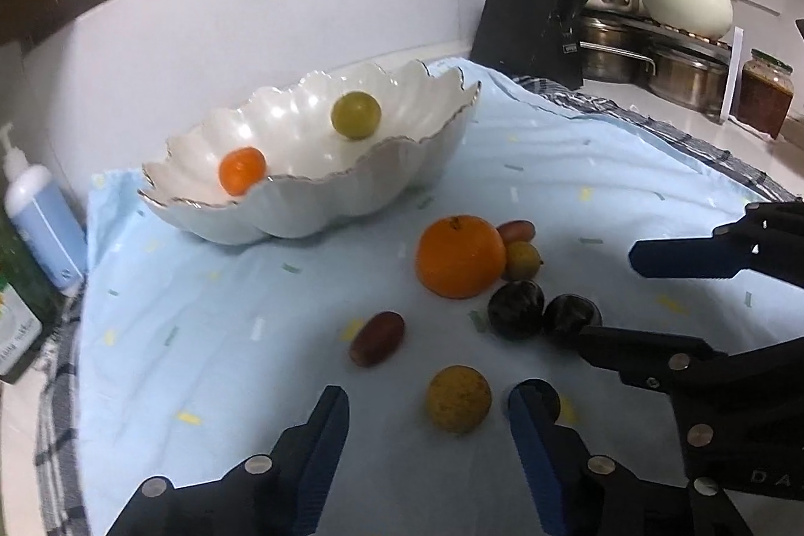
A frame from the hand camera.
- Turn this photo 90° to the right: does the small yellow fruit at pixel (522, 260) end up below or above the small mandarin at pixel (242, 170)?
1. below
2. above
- 1
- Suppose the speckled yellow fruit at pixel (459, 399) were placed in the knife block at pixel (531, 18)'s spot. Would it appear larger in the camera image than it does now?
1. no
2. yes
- 1
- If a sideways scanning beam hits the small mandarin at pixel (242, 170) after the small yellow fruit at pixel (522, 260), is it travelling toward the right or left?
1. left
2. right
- 1
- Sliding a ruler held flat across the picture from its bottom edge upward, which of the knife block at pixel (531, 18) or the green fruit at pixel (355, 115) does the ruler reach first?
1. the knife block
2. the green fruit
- 2
